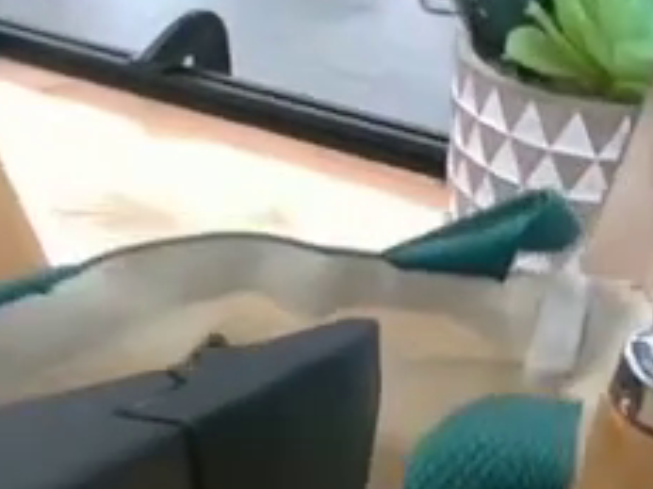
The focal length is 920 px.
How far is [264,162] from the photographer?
0.535 meters

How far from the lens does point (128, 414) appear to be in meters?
0.068

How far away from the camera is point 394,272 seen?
0.206m

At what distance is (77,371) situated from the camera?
0.684ft

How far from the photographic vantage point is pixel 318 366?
0.278 feet

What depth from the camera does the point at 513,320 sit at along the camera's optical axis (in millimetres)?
196

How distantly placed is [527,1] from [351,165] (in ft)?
0.705

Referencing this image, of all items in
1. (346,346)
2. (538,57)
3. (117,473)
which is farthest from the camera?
(538,57)

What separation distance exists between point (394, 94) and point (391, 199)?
2.081 m

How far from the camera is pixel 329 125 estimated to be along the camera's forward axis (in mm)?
545

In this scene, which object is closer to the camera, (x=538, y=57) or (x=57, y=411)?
(x=57, y=411)

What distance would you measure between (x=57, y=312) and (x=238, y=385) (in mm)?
141

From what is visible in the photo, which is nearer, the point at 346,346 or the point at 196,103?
the point at 346,346

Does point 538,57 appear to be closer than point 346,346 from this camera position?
No

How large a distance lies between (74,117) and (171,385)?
53.5cm

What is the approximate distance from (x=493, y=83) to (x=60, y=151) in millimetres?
301

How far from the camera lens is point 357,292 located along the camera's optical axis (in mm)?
209

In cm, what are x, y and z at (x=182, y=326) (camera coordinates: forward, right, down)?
(21.4, -3.1, 1.8)

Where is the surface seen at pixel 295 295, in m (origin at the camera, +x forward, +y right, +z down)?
(0.213, -0.006, 0.011)

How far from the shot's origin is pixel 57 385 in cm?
20.8

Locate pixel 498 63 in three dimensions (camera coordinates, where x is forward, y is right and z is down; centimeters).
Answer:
(33.7, 6.5, -6.8)

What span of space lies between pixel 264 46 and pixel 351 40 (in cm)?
26.7

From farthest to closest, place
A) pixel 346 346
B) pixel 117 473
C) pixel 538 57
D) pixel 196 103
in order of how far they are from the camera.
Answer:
pixel 196 103
pixel 538 57
pixel 346 346
pixel 117 473
